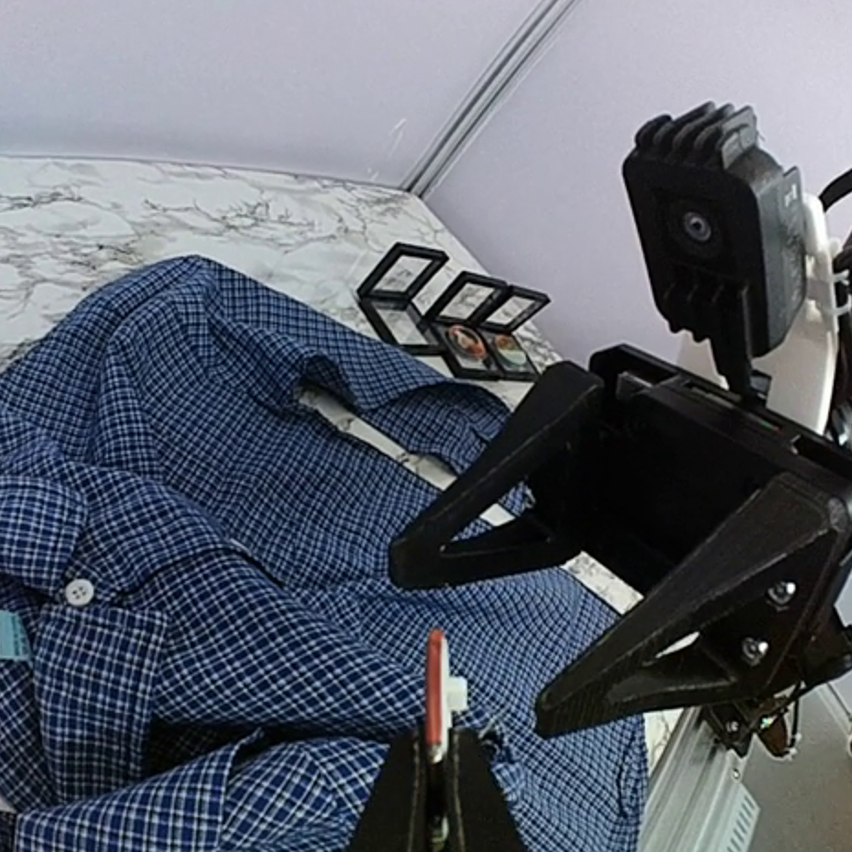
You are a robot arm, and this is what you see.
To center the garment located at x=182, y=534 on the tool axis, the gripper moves 10.2 cm left and 4.8 cm down.
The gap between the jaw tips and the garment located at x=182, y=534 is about 17.5 cm.
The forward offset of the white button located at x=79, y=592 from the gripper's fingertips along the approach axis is 10.2 cm.
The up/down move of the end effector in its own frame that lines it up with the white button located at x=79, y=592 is 5.8 cm down.
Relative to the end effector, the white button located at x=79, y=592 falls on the left.
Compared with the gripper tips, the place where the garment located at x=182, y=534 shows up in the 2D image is higher.
